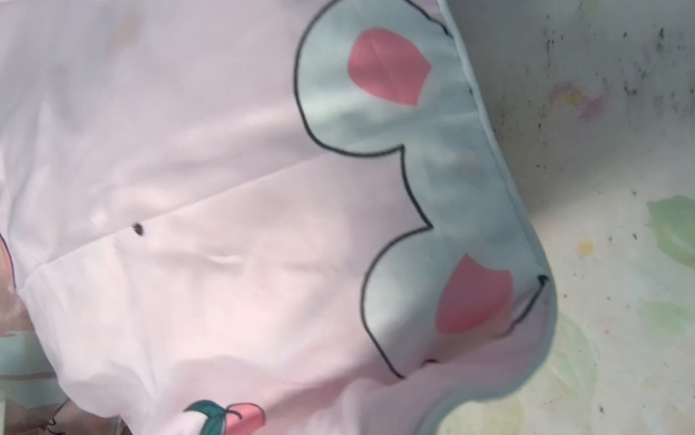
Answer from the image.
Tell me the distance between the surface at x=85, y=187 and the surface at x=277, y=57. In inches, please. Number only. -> 4.2
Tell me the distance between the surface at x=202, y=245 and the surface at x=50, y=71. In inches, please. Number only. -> 4.9
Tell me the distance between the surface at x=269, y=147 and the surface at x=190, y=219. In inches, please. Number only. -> 1.7
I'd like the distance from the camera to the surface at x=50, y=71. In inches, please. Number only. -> 7.9
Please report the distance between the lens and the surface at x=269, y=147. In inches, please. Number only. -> 5.5
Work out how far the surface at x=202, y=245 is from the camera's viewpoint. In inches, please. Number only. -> 6.1
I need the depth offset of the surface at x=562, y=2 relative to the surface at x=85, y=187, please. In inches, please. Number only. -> 1.6
